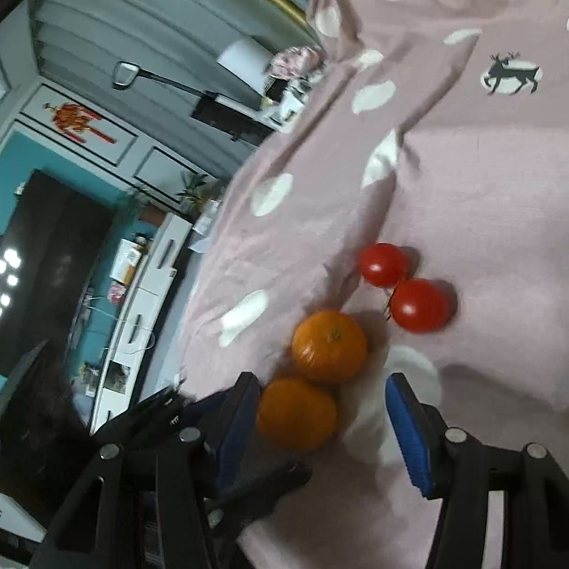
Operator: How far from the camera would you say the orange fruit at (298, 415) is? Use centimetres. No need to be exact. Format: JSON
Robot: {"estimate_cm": 15}
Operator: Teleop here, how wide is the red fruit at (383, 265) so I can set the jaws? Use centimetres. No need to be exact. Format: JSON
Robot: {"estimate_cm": 3}
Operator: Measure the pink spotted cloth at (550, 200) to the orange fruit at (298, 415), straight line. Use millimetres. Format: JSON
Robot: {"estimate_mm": 186}
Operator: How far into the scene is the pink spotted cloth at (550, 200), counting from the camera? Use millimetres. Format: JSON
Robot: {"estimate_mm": 115}
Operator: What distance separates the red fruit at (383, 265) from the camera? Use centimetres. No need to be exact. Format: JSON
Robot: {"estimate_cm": 17}
